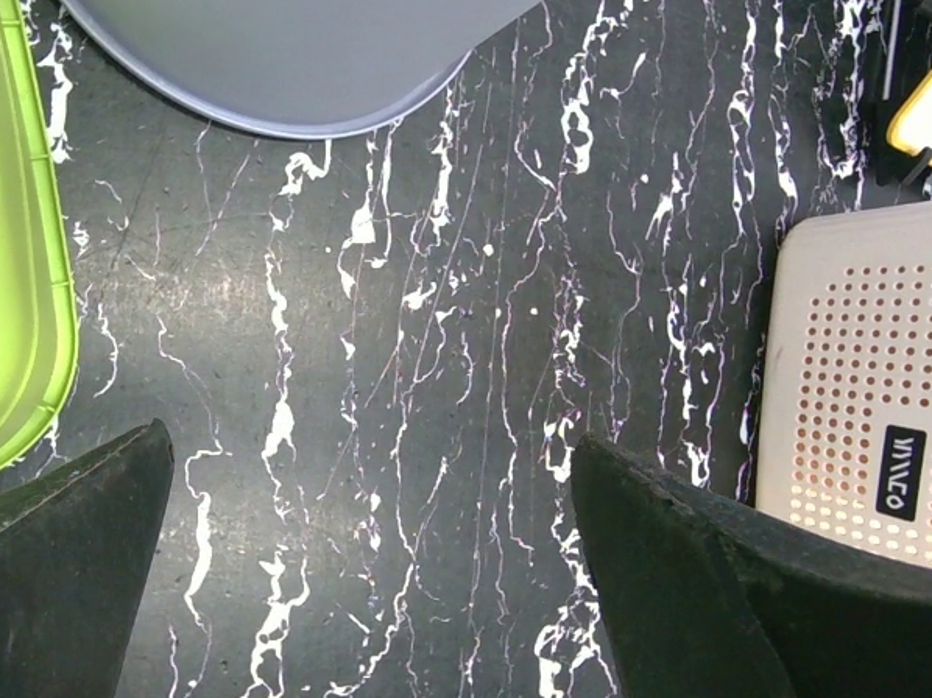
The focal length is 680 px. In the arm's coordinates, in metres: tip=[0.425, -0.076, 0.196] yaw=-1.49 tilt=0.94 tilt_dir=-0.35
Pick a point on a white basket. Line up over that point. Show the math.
White basket: pixel (914, 281)
Spot straight below the gripper: (176, 380)
Offset right in the image ≈ 0.428 m
Offset up in the image ≈ 0.053 m
Image right, in the arm's axes = (cos(yaw), sin(yaw)) = (cos(-1.49), sin(-1.49)) = (0.081, -0.997)
Image up, in the arm's axes = (-sin(yaw), cos(yaw)) = (0.997, 0.081)
Move = offset right × image right + offset up × image up = 0.428 × (0.081, -0.997) + 0.053 × (0.997, 0.081) = (0.088, -0.422) m
Target = tip + move = (0.425, -0.076) + (0.088, -0.422) = (0.513, -0.498) m
Distance to move = √(0.088² + (-0.422)²) = 0.431 m
Already lined up (within 0.02 m)? 0.431 ≥ 0.02, so no
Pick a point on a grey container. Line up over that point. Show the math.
Grey container: pixel (303, 58)
Spot straight below the gripper: (176, 380)
Offset right in the image ≈ 0.032 m
Offset up in the image ≈ 0.127 m
Image right, in the arm's axes = (cos(yaw), sin(yaw)) = (cos(-1.49), sin(-1.49)) = (0.081, -0.997)
Image up, in the arm's axes = (-sin(yaw), cos(yaw)) = (0.997, 0.081)
Move = offset right × image right + offset up × image up = 0.032 × (0.081, -0.997) + 0.127 × (0.997, 0.081) = (0.129, -0.022) m
Target = tip + move = (0.425, -0.076) + (0.129, -0.022) = (0.554, -0.098) m
Distance to move = √(0.129² + (-0.022)²) = 0.131 m
Already lined up (within 0.02 m)? 0.131 ≥ 0.02, so no
